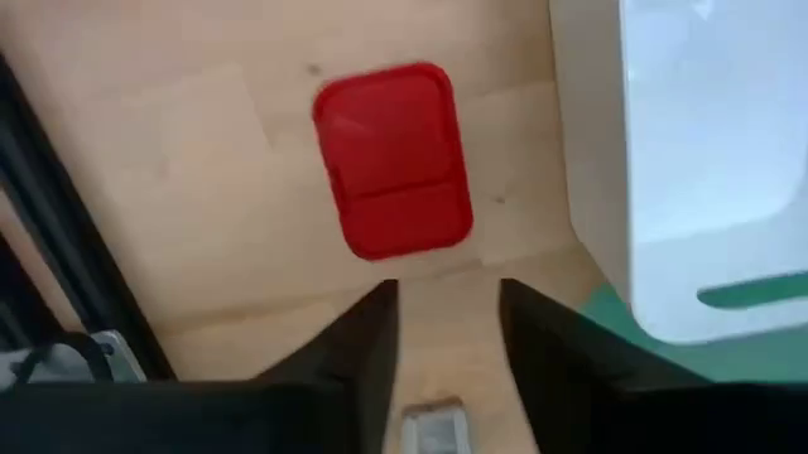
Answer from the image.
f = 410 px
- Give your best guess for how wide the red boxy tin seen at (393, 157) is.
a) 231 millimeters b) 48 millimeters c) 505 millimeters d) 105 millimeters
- b) 48 millimeters
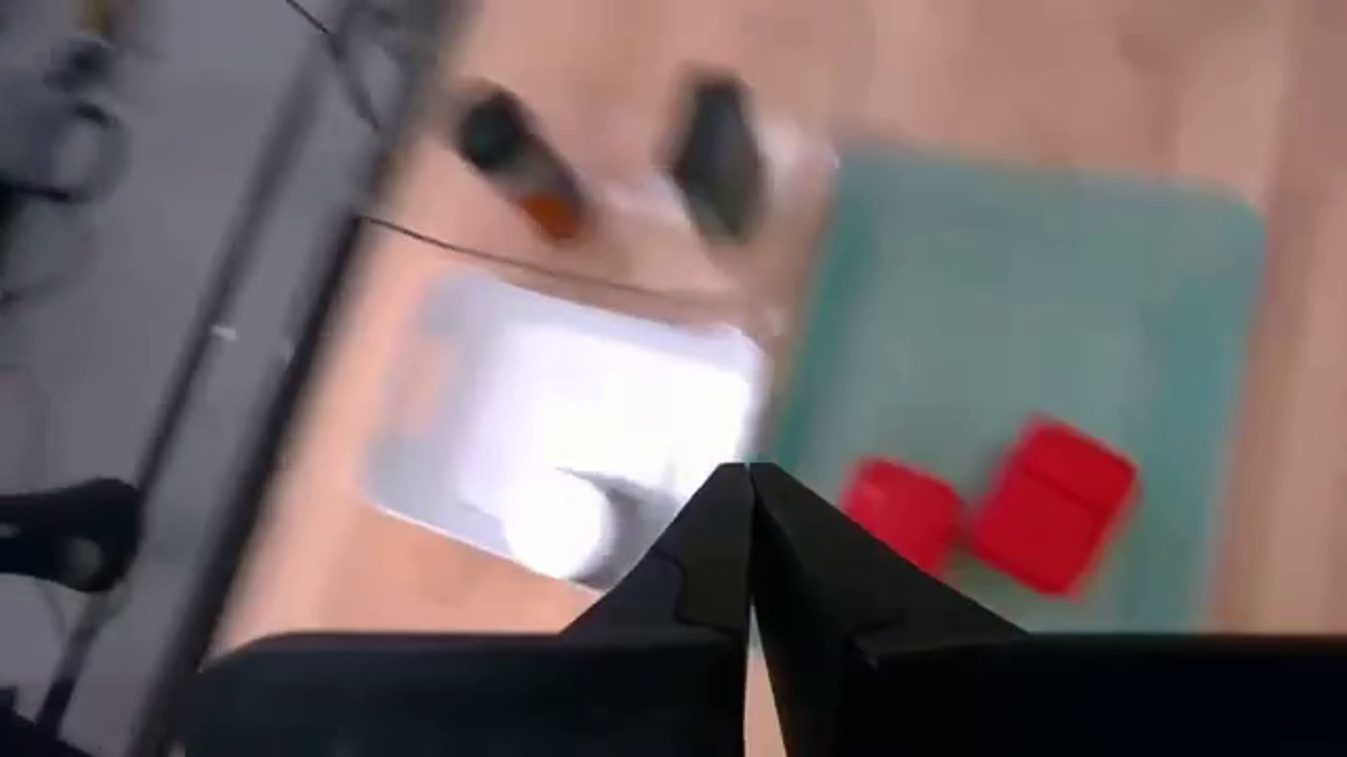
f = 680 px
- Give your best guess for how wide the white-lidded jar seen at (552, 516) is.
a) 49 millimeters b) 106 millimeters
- a) 49 millimeters
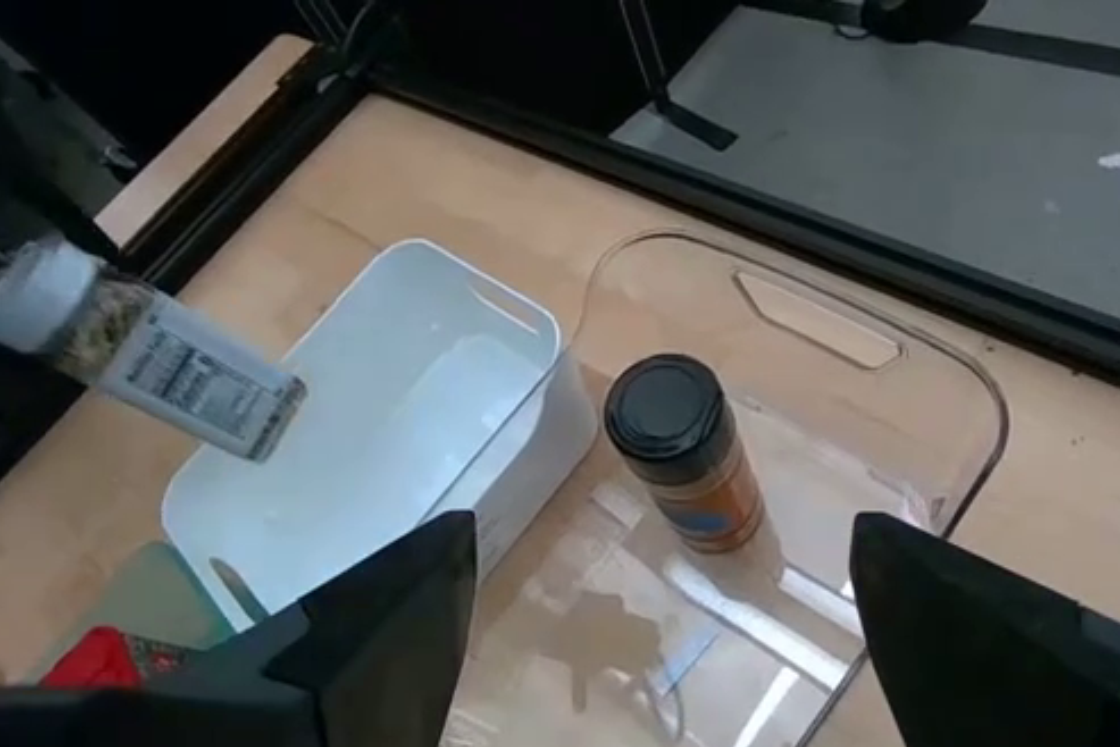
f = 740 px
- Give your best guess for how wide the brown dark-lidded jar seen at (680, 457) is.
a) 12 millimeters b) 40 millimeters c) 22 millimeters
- b) 40 millimeters
